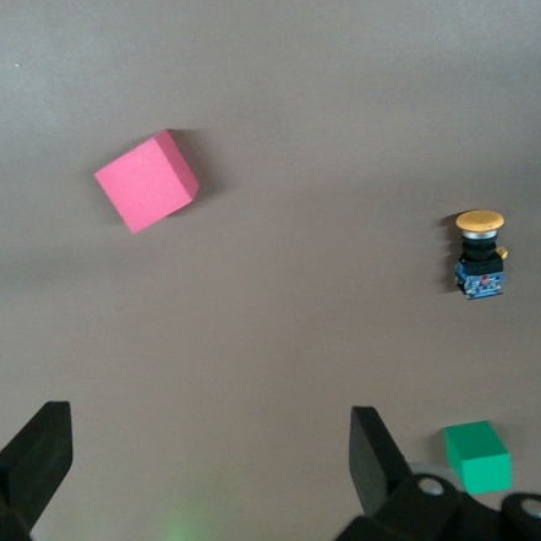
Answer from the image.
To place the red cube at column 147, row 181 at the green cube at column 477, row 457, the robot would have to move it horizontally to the right in the image.
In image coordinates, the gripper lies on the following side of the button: left.
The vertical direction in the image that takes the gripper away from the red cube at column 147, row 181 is down.
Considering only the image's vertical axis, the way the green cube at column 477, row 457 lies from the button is down.
